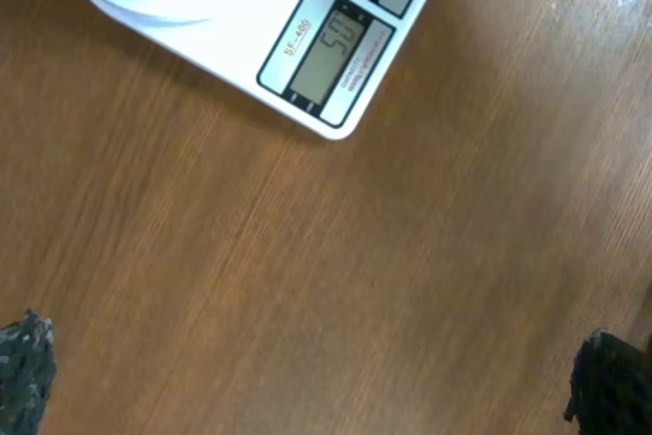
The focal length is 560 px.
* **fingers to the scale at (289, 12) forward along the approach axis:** 24.7 centimeters.
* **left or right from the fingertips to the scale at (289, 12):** Left.
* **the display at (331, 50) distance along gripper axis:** 24.2 centimeters.
